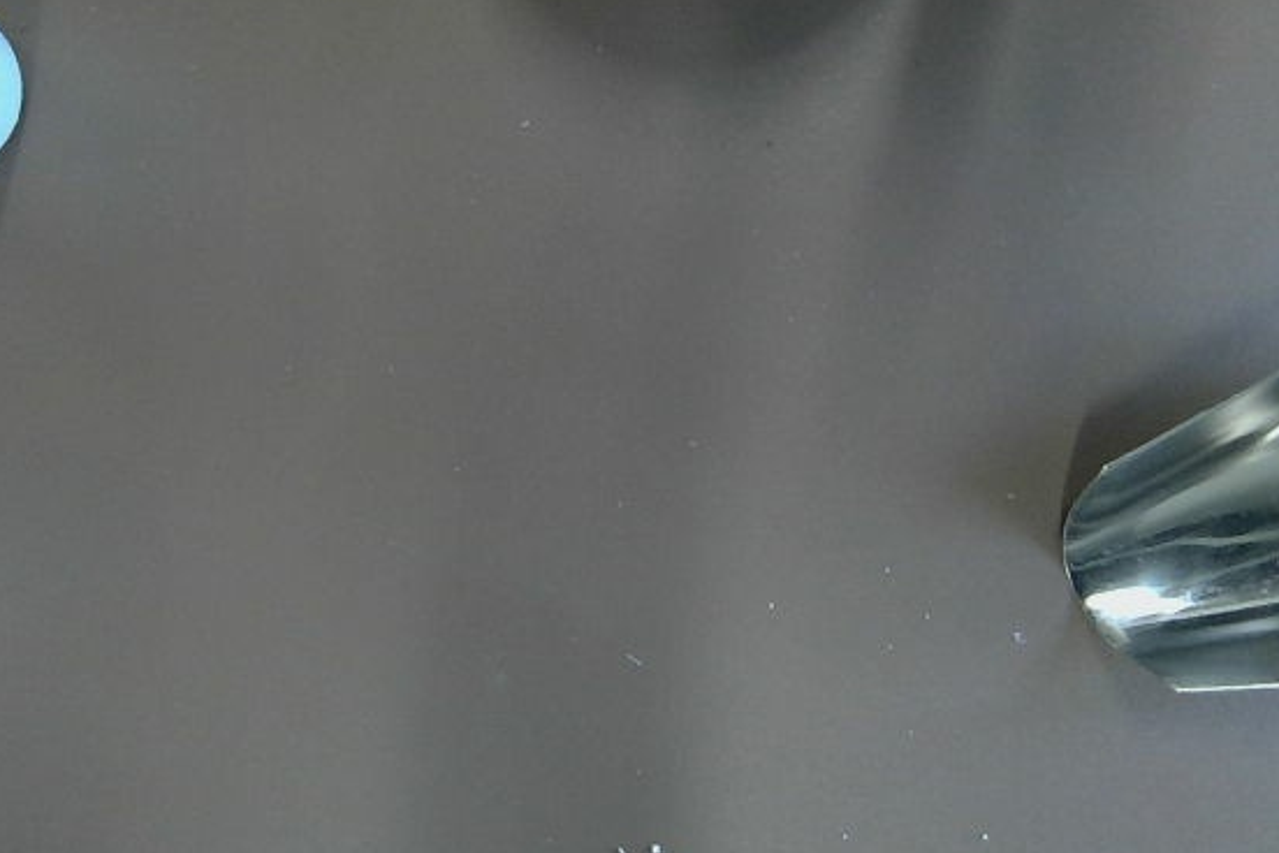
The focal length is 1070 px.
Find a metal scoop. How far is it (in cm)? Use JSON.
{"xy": [1212, 543], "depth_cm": 30.6}
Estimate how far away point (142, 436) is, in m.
0.357
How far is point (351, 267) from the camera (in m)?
0.349
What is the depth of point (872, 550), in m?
0.333
